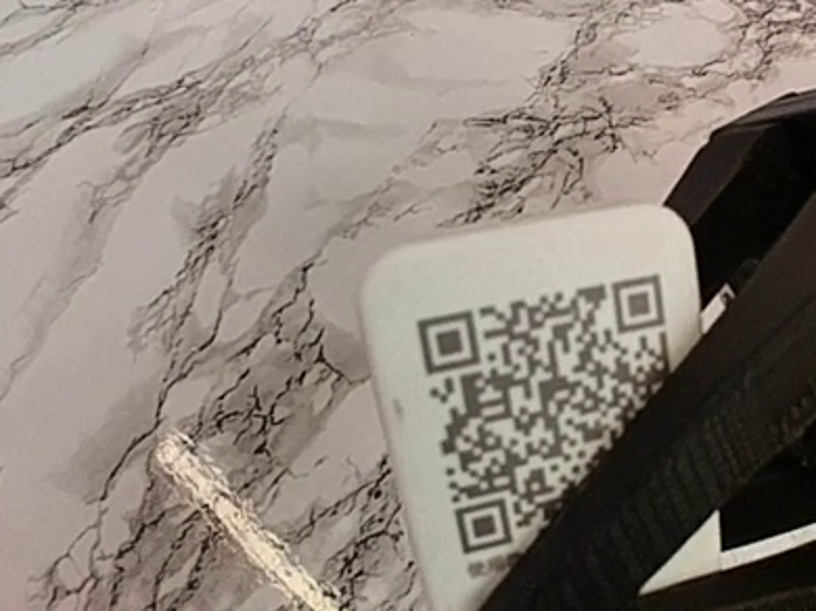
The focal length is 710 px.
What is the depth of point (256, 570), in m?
0.22
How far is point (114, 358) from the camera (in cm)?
24.3
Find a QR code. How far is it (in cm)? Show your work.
Location: (545, 375)
Edges: (439, 448), (635, 411)
Size in the image = sqrt((635 - 439)^2 + (448 - 411)^2) = 199 px
True size ≈ 2.0 cm
Distance from the camera = focal length * true size / size in the image = 710 * 2.0 / 199 = 7.1 cm
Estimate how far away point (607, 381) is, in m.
0.07
